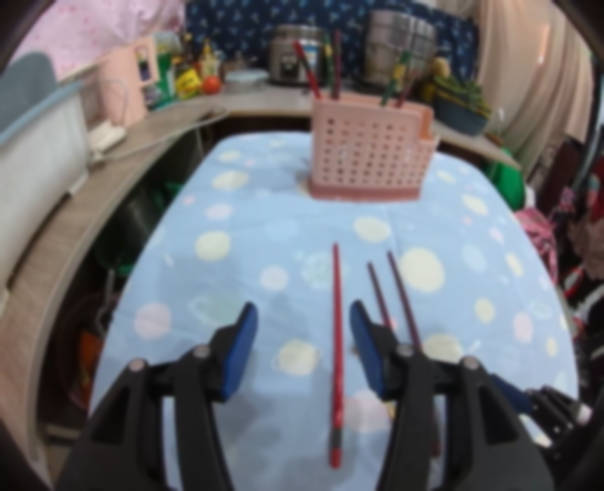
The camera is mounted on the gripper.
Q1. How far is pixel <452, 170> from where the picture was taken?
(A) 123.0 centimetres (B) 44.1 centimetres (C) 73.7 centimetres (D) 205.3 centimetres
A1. (B)

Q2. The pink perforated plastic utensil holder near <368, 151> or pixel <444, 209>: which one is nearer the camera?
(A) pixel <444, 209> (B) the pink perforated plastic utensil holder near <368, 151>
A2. (B)

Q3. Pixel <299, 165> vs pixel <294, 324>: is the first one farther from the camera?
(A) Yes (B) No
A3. (A)

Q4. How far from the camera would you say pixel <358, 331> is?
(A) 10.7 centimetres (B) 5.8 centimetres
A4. (A)

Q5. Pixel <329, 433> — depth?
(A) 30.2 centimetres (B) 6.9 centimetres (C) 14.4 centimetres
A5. (C)

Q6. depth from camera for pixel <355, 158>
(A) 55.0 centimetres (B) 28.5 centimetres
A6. (B)

